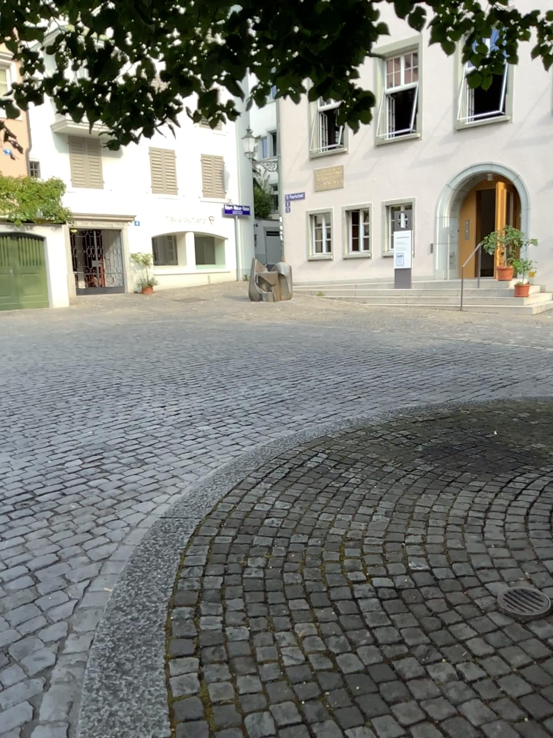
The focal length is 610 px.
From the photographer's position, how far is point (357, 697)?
196 cm

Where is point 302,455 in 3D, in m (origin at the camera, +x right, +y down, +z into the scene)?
(0.18, 0.63, 4.32)

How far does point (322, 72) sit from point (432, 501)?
2649 mm

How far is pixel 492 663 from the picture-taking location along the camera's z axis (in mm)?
2109

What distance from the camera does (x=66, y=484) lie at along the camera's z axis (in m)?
4.11

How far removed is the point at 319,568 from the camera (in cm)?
277

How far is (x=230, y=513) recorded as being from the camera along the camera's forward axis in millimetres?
3354

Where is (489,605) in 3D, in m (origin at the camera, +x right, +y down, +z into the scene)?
(0.85, 0.96, 2.44)

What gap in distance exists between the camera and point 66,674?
2201mm

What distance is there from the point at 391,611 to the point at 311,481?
56.5 inches

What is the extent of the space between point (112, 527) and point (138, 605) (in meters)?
1.03

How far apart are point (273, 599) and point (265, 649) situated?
321mm

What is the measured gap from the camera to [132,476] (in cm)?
422

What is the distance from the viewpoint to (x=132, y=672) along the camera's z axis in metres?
2.07

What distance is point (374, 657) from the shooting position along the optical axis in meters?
2.15

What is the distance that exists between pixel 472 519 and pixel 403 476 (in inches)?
28.7

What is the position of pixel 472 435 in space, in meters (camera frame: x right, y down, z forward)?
(1.50, 0.53, 4.71)
